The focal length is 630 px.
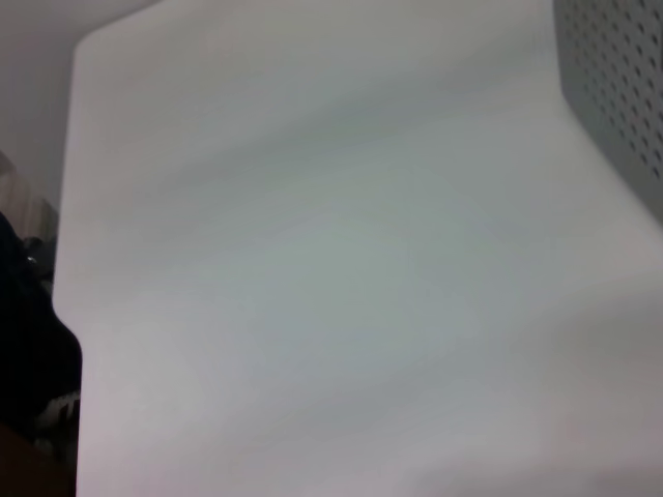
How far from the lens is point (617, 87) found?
294 mm

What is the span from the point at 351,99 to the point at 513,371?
24.8 cm

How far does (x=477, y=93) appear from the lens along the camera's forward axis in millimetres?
416

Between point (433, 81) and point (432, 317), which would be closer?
point (432, 317)

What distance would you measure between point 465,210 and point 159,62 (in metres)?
0.367

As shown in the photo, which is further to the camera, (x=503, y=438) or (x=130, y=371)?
(x=130, y=371)

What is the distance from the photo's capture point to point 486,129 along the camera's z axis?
39.0cm

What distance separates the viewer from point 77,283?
418 millimetres

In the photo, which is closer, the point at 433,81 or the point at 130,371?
the point at 130,371

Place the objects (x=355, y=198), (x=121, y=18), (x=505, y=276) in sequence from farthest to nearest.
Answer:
(x=121, y=18) → (x=355, y=198) → (x=505, y=276)

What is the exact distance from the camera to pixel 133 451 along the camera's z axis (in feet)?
1.042

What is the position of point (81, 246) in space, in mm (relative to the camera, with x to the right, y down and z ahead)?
(-179, -4, 442)

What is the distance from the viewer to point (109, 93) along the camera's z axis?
57.7cm

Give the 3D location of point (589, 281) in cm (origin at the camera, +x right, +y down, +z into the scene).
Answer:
(11.9, 1.4, 30.0)

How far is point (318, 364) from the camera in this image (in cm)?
31.6

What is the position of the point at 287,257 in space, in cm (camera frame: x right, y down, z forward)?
(-3.0, 0.3, 37.2)

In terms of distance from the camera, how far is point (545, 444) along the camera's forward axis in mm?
257

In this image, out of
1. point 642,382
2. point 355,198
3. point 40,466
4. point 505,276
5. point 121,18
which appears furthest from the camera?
point 40,466

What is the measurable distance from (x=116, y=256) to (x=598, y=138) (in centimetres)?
30.7

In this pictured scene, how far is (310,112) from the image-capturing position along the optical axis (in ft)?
1.511

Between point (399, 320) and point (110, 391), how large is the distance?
16.4 centimetres

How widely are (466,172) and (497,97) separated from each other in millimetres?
68

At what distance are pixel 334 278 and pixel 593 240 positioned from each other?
0.444 feet
